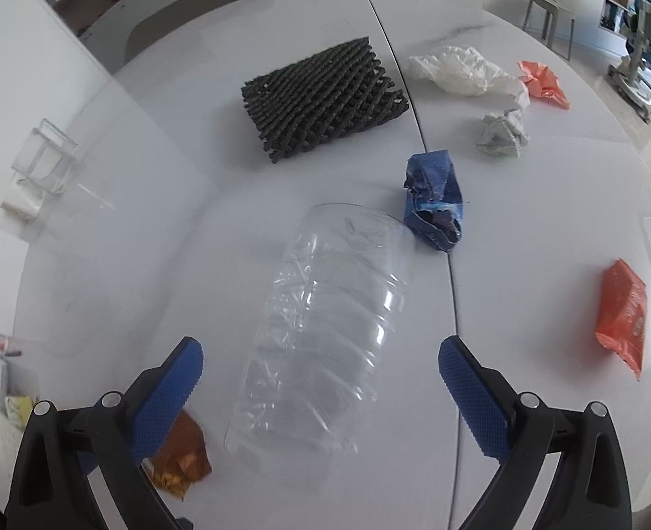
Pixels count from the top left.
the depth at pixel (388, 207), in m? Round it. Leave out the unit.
0.18
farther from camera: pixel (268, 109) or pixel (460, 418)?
pixel (268, 109)
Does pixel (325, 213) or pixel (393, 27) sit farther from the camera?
pixel (393, 27)
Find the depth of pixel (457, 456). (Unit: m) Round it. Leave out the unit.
0.12
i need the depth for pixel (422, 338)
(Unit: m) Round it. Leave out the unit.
0.15
